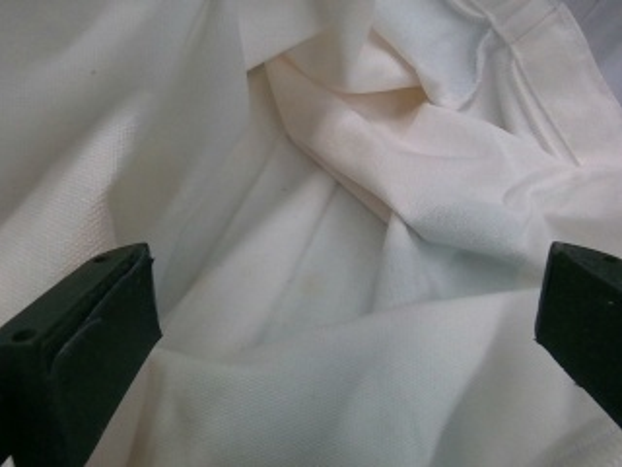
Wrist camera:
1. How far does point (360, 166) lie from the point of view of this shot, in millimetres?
Looks like 177 millimetres.
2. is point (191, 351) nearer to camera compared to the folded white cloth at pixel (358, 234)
yes
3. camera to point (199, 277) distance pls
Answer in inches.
I'd estimate 7 inches.
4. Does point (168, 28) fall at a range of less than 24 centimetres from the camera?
yes
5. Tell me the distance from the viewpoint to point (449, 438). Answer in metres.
Approximately 0.12 metres.
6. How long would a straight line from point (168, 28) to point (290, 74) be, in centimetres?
That's roughly 9 centimetres.
